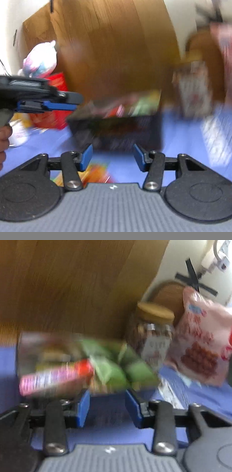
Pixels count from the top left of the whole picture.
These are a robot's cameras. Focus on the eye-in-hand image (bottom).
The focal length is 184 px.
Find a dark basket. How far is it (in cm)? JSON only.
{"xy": [23, 353], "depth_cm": 22.6}
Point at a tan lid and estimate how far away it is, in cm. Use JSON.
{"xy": [155, 313], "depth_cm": 36.7}
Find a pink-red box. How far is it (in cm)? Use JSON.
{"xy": [55, 377], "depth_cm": 20.2}
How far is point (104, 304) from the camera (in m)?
0.396
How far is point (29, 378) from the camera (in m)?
0.186
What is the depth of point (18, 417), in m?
0.076
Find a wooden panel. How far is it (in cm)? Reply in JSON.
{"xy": [55, 254], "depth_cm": 28.6}
